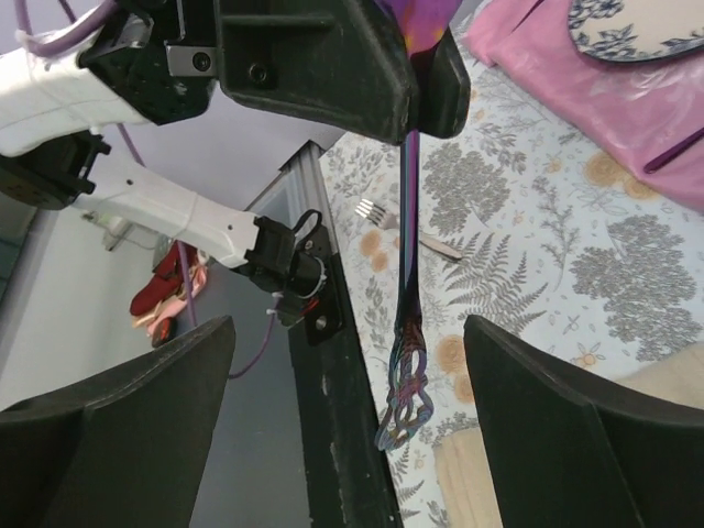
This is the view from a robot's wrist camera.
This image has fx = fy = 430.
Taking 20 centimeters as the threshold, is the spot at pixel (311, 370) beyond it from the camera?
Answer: yes
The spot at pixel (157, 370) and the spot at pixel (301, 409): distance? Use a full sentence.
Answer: distance from the spot at pixel (157, 370) to the spot at pixel (301, 409) is roughly 52.3 centimeters
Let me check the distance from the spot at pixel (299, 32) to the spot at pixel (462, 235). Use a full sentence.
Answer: The distance from the spot at pixel (299, 32) to the spot at pixel (462, 235) is 42.1 centimeters.
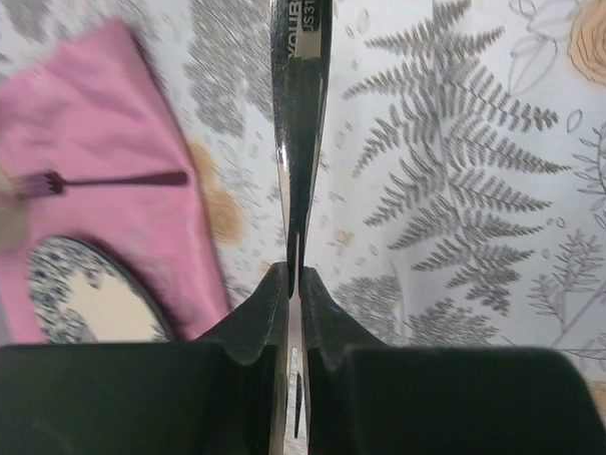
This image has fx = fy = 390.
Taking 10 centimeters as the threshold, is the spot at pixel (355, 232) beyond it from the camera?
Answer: yes
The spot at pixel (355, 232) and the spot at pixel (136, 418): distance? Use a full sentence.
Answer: distance from the spot at pixel (355, 232) to the spot at pixel (136, 418) is roughly 21.2 centimeters
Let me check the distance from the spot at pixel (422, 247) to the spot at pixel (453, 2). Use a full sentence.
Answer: The distance from the spot at pixel (422, 247) to the spot at pixel (453, 2) is 12.0 centimeters.
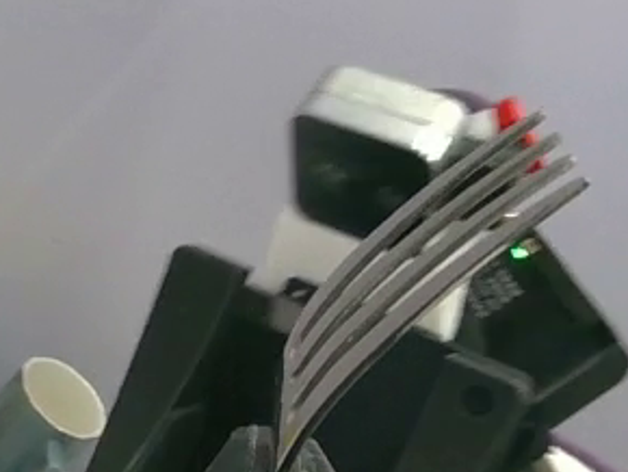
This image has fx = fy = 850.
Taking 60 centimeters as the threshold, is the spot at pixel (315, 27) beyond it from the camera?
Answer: yes
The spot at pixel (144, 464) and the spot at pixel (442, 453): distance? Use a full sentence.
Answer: distance from the spot at pixel (144, 464) to the spot at pixel (442, 453) is roughly 7.3 centimeters
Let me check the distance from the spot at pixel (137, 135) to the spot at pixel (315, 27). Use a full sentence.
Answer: The distance from the spot at pixel (137, 135) to the spot at pixel (315, 27) is 17.8 centimeters.
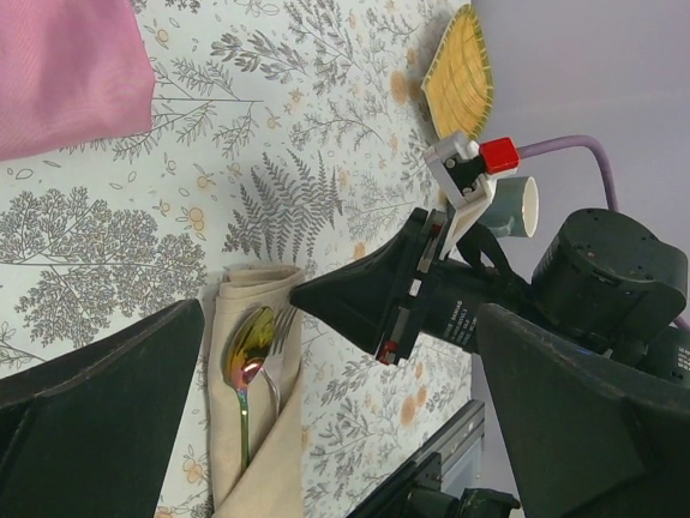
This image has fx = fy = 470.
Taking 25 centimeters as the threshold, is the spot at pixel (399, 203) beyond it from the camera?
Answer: yes
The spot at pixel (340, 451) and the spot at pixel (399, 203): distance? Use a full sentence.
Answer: distance from the spot at pixel (340, 451) to the spot at pixel (399, 203) is roughly 28.7 centimeters
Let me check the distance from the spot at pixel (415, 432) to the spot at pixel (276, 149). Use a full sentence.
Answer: The distance from the spot at pixel (415, 432) to the spot at pixel (276, 149) is 43.1 centimeters.
